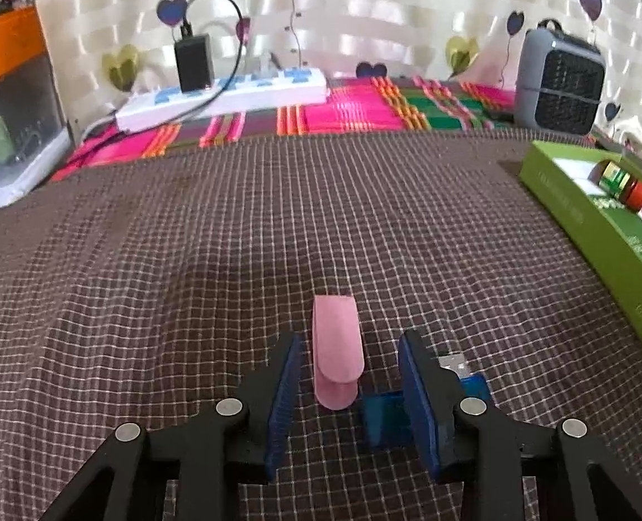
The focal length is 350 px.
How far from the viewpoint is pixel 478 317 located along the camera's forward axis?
0.157 m

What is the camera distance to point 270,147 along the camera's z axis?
0.926ft

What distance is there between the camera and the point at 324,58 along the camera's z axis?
0.412 m

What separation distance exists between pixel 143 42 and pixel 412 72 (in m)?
0.389

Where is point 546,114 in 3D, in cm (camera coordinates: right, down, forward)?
(24.1, -15.9, 29.0)

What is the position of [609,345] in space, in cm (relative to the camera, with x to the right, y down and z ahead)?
(15.8, 4.9, 13.6)

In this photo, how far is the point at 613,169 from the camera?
0.736 feet

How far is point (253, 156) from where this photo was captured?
271 mm

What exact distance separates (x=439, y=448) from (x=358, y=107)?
0.356 metres

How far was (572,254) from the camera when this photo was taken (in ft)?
0.617

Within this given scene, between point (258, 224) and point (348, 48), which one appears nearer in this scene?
point (258, 224)

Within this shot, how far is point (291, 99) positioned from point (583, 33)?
505 millimetres

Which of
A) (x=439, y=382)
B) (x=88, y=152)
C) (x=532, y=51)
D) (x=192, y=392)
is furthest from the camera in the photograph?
(x=88, y=152)

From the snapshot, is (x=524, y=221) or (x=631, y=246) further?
(x=524, y=221)

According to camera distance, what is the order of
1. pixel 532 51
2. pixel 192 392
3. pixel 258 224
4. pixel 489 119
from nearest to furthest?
pixel 192 392, pixel 258 224, pixel 532 51, pixel 489 119

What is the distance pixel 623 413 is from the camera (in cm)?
10.9

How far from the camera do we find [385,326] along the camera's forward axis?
157 millimetres

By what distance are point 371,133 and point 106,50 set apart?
388mm

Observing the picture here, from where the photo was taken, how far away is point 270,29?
0.370 m

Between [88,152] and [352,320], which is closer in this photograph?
[352,320]

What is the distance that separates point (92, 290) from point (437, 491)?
8.00 inches

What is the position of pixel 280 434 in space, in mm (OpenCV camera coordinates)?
(-11, 44, 79)

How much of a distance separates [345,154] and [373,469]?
23.1 centimetres
